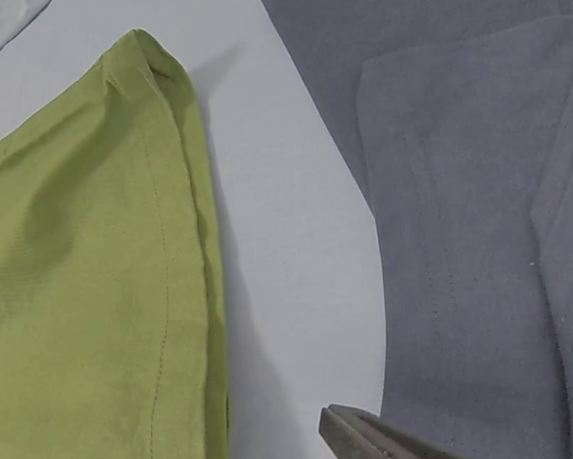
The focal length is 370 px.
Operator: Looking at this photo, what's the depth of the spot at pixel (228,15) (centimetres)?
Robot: Roughly 21.4 cm.
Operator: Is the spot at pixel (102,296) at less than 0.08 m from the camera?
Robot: No.
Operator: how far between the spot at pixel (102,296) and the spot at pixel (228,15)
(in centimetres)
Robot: Around 18.6 cm, point to point.
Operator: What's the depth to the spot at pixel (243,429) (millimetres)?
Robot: Roughly 136 mm.
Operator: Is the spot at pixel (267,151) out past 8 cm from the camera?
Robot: Yes.
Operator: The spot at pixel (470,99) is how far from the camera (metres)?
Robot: The depth is 0.139 m.
